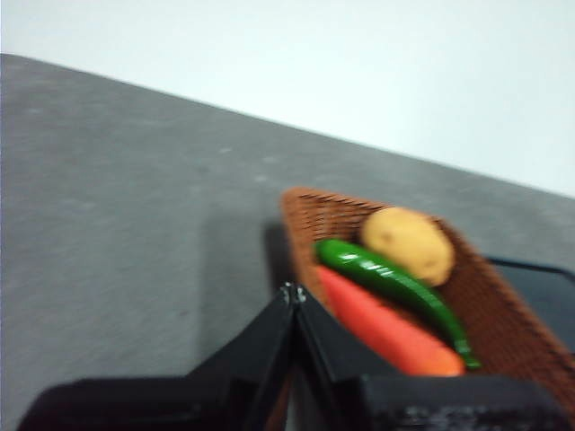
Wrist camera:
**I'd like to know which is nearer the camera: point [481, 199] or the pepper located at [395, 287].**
The pepper located at [395, 287].

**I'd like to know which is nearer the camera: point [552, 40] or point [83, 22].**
Point [83, 22].

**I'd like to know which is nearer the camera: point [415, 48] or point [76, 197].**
Point [76, 197].

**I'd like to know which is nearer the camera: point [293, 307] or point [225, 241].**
Point [293, 307].

